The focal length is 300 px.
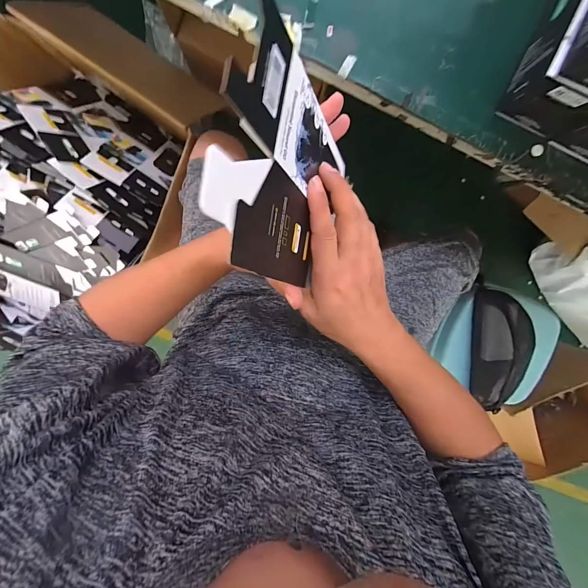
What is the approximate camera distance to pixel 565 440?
107.8 cm

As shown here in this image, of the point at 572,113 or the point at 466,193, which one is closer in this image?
the point at 572,113

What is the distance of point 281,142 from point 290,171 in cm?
2.3

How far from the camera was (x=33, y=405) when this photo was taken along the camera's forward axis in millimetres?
202

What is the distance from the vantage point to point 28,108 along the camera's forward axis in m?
0.549

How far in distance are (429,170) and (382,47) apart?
40.49 inches

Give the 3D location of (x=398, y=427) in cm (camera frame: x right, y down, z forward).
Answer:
(11.7, 15.0, 33.2)

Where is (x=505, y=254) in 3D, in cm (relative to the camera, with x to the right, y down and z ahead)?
(86.1, -15.9, 120.1)

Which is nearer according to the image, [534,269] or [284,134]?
[284,134]

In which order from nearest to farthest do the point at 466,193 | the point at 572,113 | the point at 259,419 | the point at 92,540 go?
1. the point at 92,540
2. the point at 259,419
3. the point at 572,113
4. the point at 466,193

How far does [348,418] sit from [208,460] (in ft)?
0.539

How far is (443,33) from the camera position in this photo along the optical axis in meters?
0.333

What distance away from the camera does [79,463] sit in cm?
17.7

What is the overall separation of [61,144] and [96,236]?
0.174 meters

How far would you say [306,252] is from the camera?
25.6 centimetres

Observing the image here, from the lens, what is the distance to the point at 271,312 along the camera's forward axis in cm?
44.6

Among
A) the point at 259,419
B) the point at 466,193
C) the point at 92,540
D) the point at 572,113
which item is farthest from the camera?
the point at 466,193

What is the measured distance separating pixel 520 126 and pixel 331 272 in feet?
1.010

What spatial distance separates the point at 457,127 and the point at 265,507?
0.426 meters

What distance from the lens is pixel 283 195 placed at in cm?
20.1

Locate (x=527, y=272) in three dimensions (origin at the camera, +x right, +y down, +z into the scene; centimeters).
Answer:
(93.0, -8.6, 117.8)

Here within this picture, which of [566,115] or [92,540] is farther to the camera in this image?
[566,115]

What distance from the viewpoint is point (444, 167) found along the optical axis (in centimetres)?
116.0
